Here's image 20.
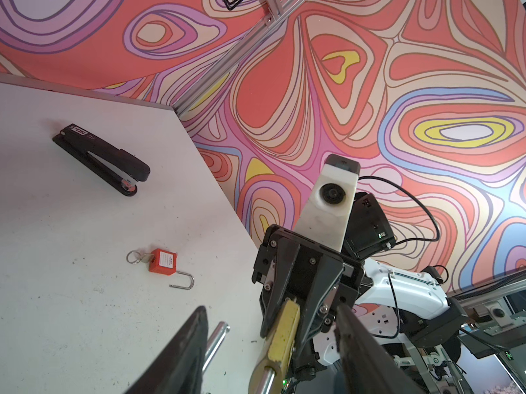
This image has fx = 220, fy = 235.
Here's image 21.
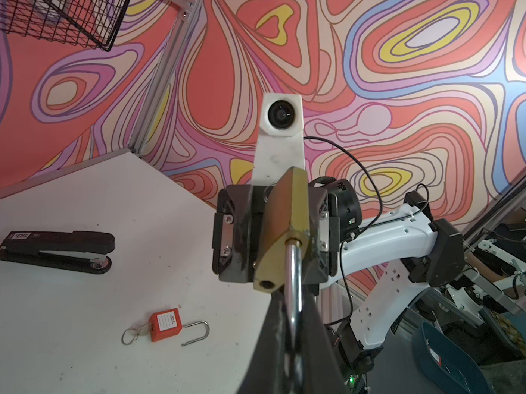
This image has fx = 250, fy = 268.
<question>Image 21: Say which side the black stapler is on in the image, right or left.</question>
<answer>Left</answer>
